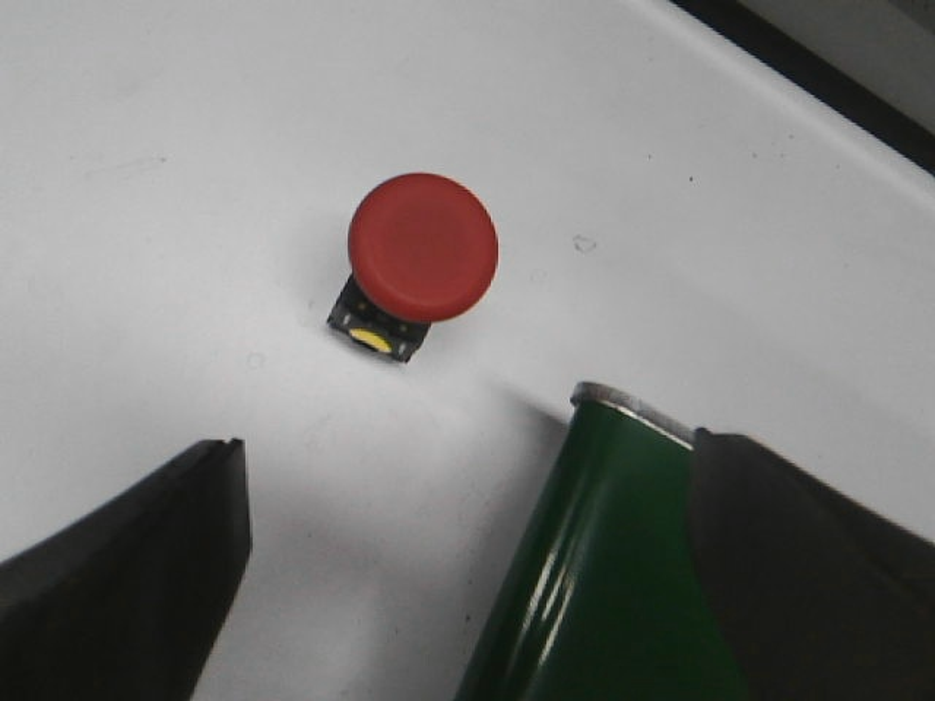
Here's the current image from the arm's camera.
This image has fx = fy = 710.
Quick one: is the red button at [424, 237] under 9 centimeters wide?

Yes

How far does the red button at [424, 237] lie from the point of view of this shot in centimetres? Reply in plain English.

It's about 18.1 centimeters away.

